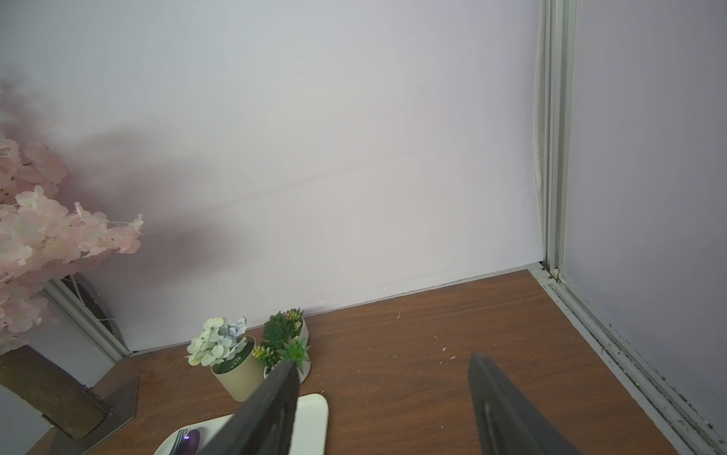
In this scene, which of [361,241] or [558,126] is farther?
[361,241]

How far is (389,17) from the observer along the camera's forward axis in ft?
1.345

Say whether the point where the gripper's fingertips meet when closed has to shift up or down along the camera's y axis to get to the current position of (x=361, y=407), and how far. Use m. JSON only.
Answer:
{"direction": "down", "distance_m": 0.216}

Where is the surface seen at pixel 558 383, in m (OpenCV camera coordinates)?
(0.253, 0.201, 0.353)

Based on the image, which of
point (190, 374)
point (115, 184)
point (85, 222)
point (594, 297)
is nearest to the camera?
point (85, 222)

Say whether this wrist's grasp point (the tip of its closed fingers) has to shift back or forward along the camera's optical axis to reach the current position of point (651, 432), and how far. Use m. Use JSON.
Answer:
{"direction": "forward", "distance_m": 0.188}

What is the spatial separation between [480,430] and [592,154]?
466 millimetres

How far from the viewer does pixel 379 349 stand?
0.493 m

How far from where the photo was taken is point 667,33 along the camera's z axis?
0.861 ft

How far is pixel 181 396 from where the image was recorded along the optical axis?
549 mm

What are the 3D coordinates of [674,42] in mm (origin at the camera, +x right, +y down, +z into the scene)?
(304, -178, 259)

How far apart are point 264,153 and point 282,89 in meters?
0.117

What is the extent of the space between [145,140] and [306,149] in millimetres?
315

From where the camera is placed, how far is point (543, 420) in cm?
6.1

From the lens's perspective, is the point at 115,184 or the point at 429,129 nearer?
the point at 429,129

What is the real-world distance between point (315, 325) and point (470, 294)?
359 mm

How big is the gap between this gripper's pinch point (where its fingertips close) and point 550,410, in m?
0.366

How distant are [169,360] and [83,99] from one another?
22.74 inches

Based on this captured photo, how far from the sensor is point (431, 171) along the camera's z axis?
0.510 metres

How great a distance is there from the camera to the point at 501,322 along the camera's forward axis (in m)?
0.464

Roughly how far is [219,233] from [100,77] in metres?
0.319

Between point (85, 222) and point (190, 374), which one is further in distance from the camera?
point (190, 374)

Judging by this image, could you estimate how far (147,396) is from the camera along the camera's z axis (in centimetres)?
58.2

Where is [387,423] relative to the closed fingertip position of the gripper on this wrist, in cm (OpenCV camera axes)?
(1.6, 21.6, 27.9)

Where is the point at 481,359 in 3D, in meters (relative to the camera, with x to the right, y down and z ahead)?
(0.035, 0.041, 0.086)

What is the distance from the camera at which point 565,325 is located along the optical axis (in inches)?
16.67

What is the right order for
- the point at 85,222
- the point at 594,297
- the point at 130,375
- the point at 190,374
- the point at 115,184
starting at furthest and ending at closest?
the point at 130,375 → the point at 190,374 → the point at 115,184 → the point at 594,297 → the point at 85,222
